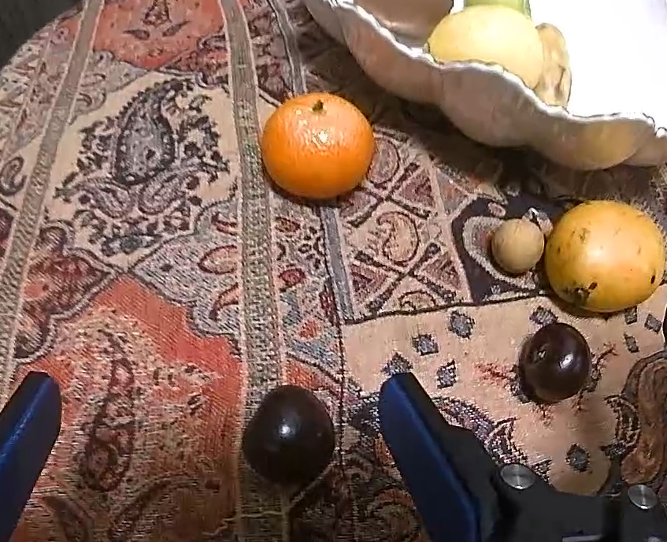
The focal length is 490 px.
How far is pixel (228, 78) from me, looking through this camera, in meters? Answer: 0.251
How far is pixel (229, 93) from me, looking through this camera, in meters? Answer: 0.242
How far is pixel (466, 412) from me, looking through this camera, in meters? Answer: 0.166
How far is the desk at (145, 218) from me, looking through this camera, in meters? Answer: 0.195
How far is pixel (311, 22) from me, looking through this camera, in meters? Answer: 0.294
